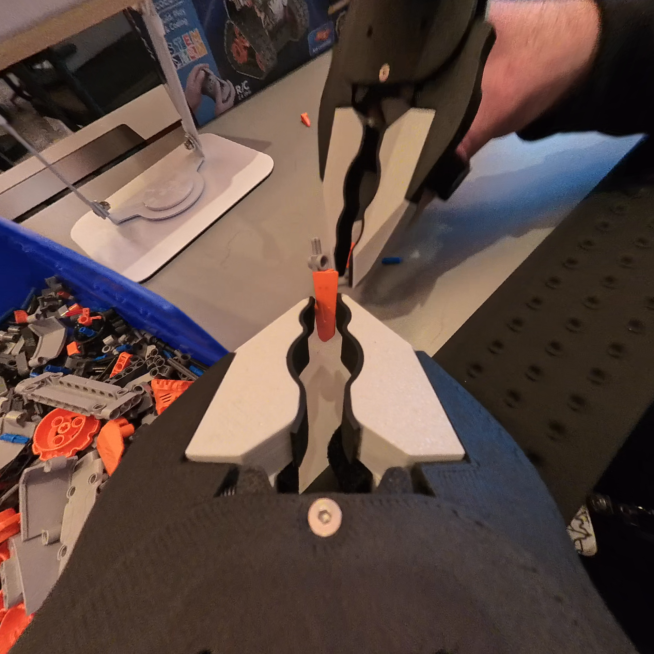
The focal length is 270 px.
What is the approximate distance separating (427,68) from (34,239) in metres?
0.232

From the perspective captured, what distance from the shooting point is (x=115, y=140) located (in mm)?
433

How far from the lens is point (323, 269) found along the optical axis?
0.135m

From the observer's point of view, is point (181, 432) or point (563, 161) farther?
point (563, 161)

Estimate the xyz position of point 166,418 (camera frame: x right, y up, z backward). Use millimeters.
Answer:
(-42, -24, -72)

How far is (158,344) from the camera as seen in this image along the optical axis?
0.220m

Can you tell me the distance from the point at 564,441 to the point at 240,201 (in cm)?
34.6

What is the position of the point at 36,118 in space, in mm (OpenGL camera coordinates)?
(-2607, 1871, -2460)

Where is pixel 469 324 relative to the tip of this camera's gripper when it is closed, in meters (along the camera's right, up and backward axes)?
(0.098, -0.014, -0.036)

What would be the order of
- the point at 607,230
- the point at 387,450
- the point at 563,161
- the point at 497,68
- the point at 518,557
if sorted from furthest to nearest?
1. the point at 563,161
2. the point at 607,230
3. the point at 497,68
4. the point at 387,450
5. the point at 518,557

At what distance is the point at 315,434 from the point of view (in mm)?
185

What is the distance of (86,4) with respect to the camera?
0.611 ft

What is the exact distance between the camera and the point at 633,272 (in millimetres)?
179

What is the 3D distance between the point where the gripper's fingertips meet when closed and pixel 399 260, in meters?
0.112

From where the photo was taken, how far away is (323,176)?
0.590ft

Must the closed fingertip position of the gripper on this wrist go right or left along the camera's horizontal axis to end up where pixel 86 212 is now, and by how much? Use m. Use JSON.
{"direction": "left", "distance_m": 0.310}

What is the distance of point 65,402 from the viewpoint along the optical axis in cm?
18.2

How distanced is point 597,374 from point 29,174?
723 millimetres

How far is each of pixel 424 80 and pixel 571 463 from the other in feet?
0.662

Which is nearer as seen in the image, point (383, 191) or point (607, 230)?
point (383, 191)

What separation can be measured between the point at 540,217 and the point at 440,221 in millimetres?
81

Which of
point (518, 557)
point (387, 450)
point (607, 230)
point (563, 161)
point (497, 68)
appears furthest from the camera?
point (563, 161)

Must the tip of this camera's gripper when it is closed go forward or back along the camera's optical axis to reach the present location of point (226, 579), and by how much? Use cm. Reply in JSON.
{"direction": "back", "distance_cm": 11.0}

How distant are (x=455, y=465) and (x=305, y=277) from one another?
0.680 ft

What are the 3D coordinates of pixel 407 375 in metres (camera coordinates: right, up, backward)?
(0.025, -0.015, -0.085)

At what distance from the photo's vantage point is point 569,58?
0.154 m

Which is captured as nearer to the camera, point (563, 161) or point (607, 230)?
point (607, 230)
